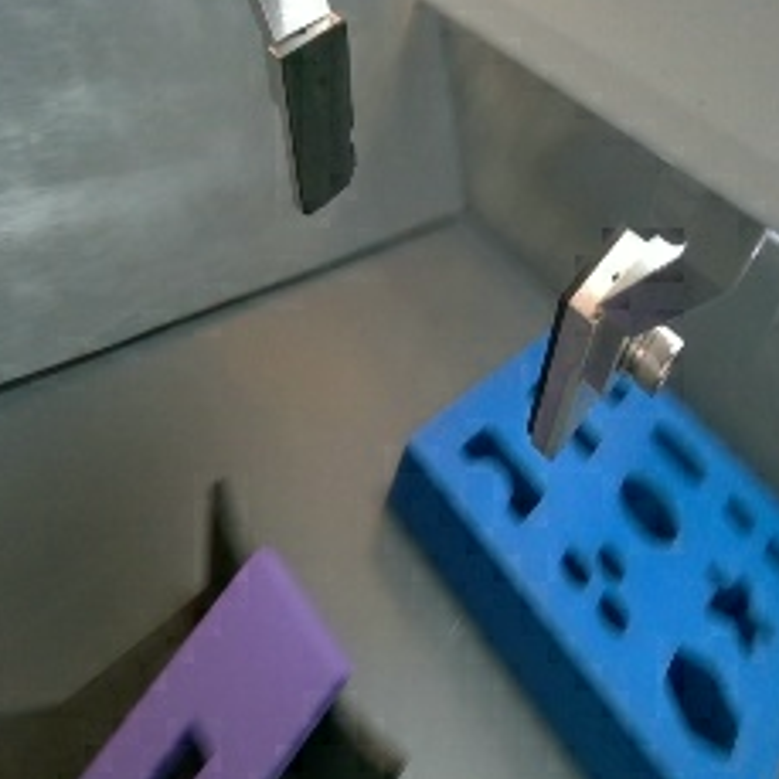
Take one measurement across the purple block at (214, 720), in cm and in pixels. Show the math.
True size ≈ 5.7 cm
Edge pixels: (158, 677), (282, 772)
Size in the image = √((282 − 158)² + (772 − 677)²) = 156 px
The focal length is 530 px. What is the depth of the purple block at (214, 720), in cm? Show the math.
Distance from the camera = focal length × true size / size in the image = 530 × 5.7 / 156 = 19.4 cm
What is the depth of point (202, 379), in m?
0.363
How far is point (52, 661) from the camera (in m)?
0.244
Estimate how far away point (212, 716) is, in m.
0.200
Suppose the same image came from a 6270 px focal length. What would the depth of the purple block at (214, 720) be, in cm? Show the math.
Distance from the camera = focal length × true size / size in the image = 6270 × 5.7 / 156 = 229.1 cm
